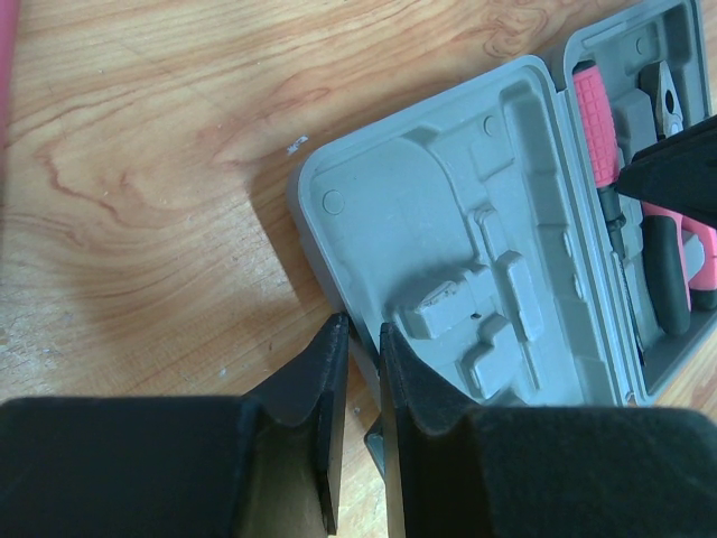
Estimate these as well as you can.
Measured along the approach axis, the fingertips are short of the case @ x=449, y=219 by 4.9 centimetres.
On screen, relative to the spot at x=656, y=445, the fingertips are higher.
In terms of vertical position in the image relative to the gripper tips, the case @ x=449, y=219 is further up.
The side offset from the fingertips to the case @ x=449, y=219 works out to 3.4 centimetres right.
